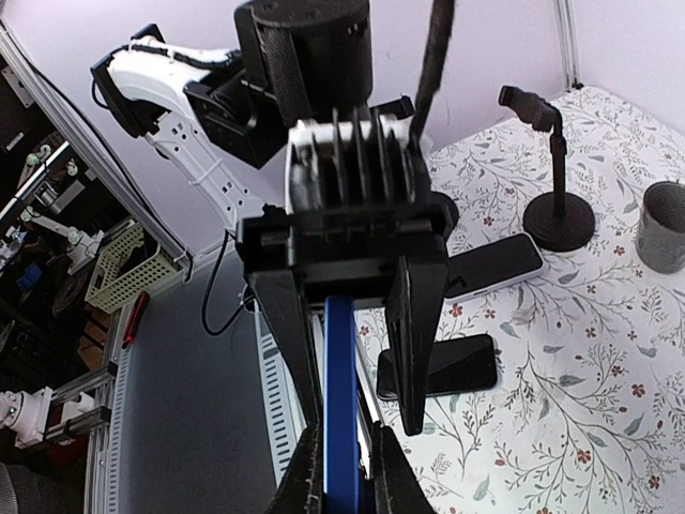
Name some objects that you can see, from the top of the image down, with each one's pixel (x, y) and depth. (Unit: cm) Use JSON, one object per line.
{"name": "black phone stand", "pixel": [559, 220], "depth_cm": 45.7}
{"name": "black smartphone", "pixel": [514, 259], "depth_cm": 45.7}
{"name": "yellow plastic basket", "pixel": [108, 291], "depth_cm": 78.9}
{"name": "red utility knife", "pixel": [141, 302], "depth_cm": 76.1}

